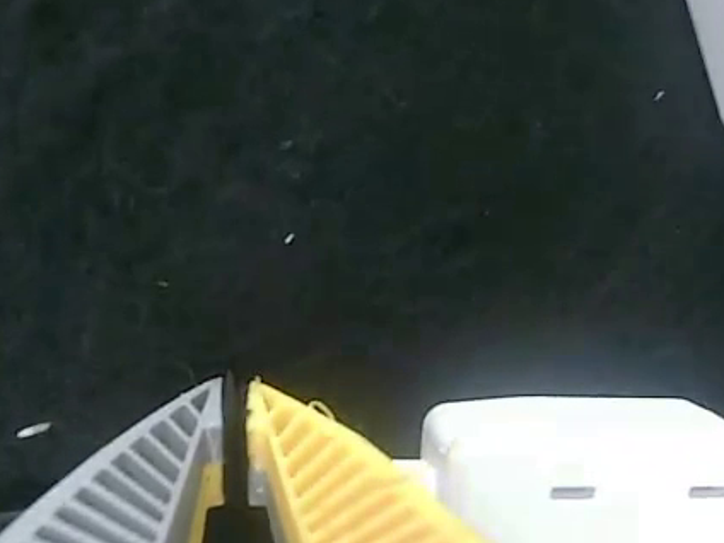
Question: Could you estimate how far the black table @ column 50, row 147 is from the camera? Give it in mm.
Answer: It's 102 millimetres away.

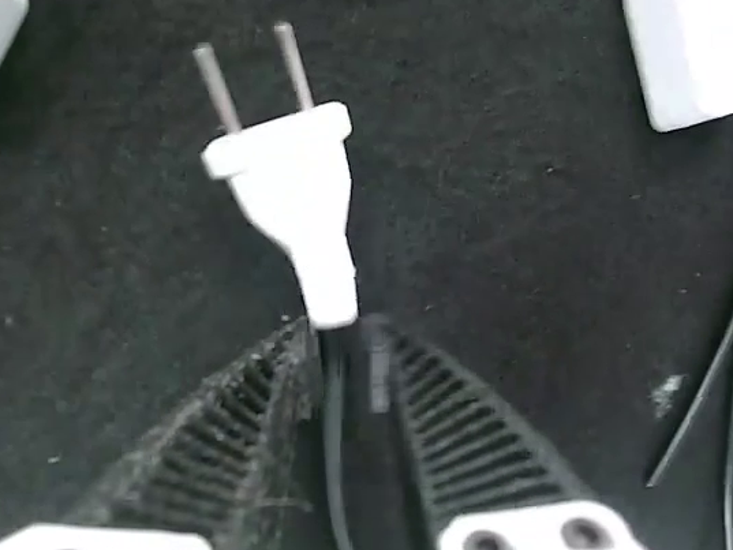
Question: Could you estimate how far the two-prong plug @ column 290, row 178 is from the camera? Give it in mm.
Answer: It's 110 millimetres away.

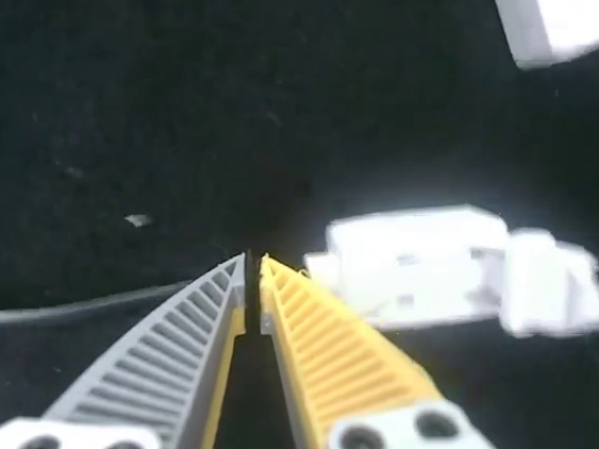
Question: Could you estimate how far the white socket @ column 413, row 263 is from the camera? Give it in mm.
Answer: It's 133 millimetres away.

